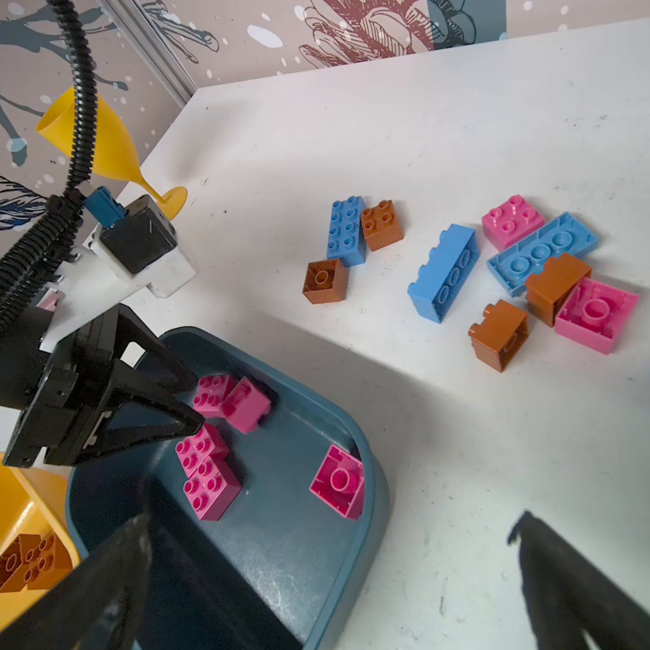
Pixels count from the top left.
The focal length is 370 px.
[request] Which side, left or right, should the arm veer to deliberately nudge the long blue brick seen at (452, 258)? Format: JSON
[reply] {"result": "right"}
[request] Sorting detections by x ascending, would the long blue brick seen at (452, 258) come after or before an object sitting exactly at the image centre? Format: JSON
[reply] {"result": "after"}
